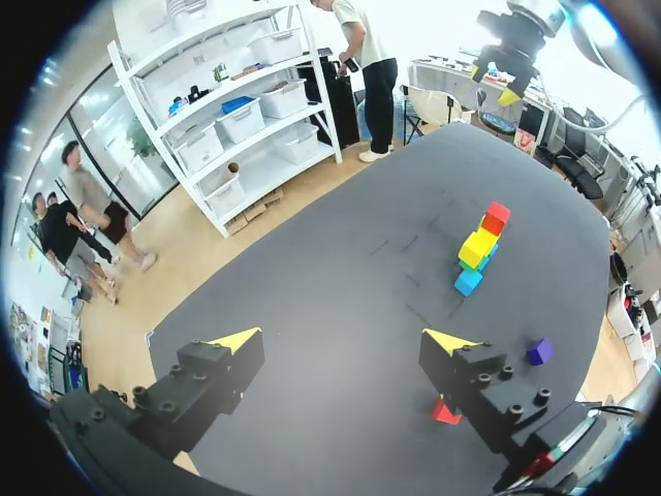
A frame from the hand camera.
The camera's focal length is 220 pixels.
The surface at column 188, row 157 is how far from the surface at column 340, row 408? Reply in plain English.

The surface at column 188, row 157 lies at a distance from the surface at column 340, row 408 of about 139.1 centimeters.

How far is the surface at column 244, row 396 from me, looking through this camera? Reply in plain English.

The camera sees the surface at column 244, row 396 at a depth of 25.7 centimeters.

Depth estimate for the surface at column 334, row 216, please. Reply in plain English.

In this image, the depth of the surface at column 334, row 216 is roughly 42.5 centimeters.

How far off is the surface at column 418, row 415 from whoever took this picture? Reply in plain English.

Measured from the camera, the surface at column 418, row 415 is 21.4 centimeters away.

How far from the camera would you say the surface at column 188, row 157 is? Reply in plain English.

Seen from the camera, the surface at column 188, row 157 lies at a depth of 96.5 centimeters.

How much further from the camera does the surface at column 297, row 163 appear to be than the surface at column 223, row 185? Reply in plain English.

Relative to the surface at column 223, row 185, the surface at column 297, row 163 is further back by 30.8 centimeters.

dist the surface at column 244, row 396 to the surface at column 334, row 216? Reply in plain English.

The distance separating the surface at column 244, row 396 and the surface at column 334, row 216 is roughly 36.4 centimeters.

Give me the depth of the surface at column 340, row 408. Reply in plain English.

Seen from the camera, the surface at column 340, row 408 lies at a depth of 23.8 centimeters.

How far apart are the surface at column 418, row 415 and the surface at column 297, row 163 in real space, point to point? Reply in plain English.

The actual distance between the surface at column 418, row 415 and the surface at column 297, row 163 is close to 165.5 centimeters.

